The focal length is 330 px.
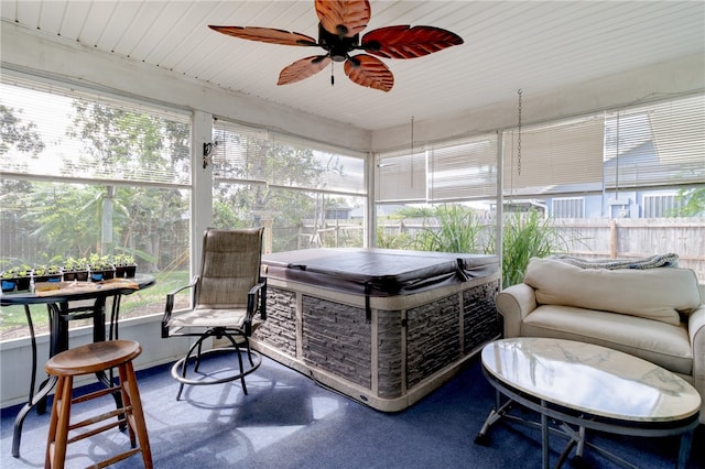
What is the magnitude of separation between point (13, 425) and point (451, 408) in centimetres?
283

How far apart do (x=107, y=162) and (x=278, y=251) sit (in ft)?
6.40

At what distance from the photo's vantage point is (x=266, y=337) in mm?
3162

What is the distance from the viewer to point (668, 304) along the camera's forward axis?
2.43 m

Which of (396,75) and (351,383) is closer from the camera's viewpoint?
(351,383)

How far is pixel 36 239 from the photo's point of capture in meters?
2.54

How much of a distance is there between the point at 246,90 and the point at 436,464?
3663mm

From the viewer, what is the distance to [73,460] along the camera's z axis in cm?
178

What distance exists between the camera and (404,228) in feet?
16.6

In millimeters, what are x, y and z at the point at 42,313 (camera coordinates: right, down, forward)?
(-2396, 609, 2549)

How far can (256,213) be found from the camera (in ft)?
12.7

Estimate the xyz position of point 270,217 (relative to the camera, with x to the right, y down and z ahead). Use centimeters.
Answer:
(-100, -21, 403)

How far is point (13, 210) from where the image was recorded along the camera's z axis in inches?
96.1

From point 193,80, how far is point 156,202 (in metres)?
1.24

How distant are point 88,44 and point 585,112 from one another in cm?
456

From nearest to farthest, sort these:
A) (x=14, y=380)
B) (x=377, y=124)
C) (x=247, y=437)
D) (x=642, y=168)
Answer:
(x=247, y=437)
(x=14, y=380)
(x=642, y=168)
(x=377, y=124)

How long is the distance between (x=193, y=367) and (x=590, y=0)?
160 inches

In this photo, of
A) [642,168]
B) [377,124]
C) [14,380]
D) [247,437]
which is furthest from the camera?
[377,124]

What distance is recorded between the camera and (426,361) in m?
2.47

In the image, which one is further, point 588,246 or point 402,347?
point 588,246

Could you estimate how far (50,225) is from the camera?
2596mm

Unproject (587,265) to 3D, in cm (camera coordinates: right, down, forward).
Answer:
(212, 28, 297)
